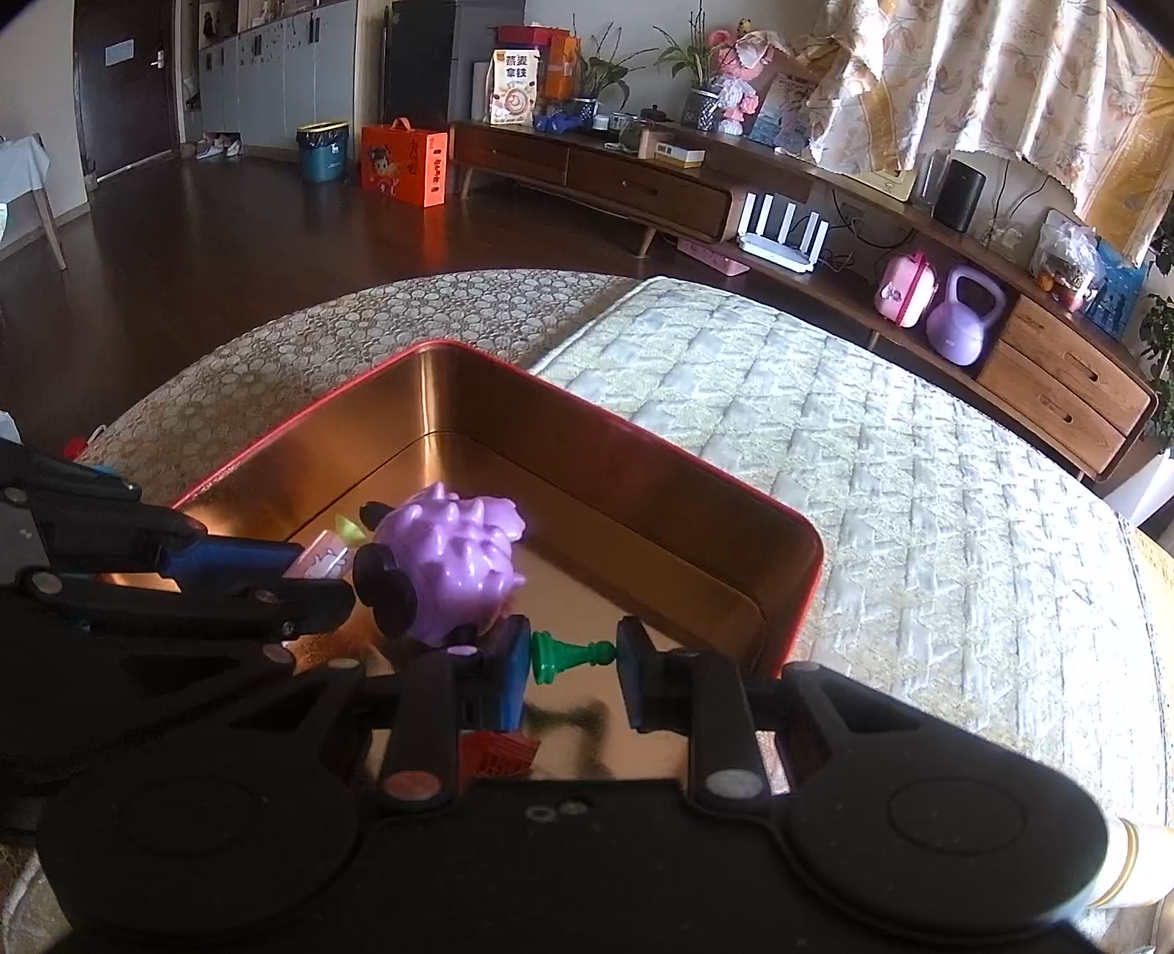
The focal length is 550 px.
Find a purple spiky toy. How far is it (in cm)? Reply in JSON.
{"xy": [434, 571], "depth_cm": 16.1}
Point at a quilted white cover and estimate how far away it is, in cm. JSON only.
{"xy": [980, 591], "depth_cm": 24.8}
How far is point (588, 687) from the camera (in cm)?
19.2
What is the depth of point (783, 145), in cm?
135.3
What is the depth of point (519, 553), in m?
0.227
